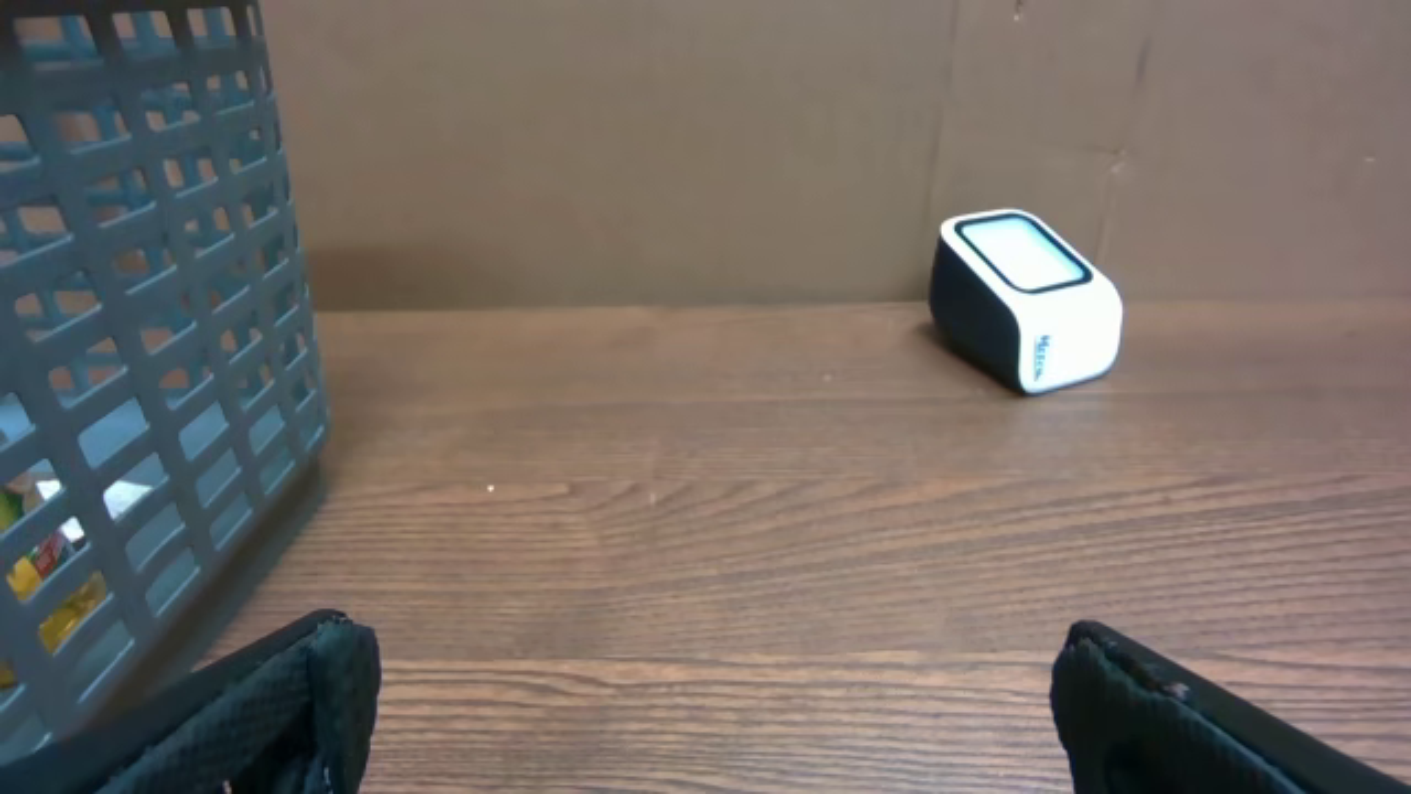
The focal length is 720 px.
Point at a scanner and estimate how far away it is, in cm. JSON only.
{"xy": [1030, 298], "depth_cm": 46.2}
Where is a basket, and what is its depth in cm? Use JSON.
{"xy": [133, 331], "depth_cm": 23.8}
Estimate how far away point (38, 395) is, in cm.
20.5
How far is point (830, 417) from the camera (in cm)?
46.0
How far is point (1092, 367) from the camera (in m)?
0.486
